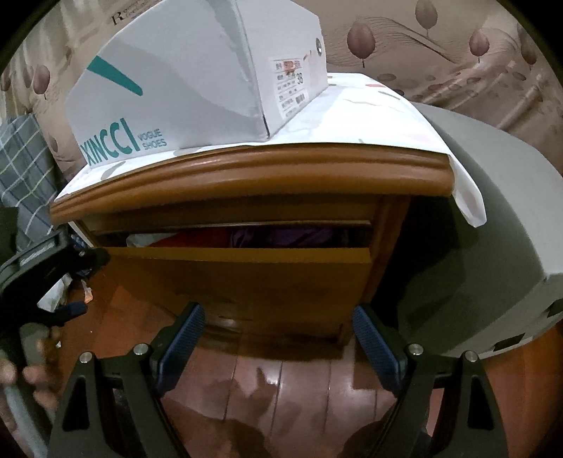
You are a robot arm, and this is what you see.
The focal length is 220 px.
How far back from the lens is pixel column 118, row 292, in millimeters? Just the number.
661
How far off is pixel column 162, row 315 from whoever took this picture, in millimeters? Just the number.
576
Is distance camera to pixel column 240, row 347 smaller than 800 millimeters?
yes
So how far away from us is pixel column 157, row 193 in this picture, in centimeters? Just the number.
13.2
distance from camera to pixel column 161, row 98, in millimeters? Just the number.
101
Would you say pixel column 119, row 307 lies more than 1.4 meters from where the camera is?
no
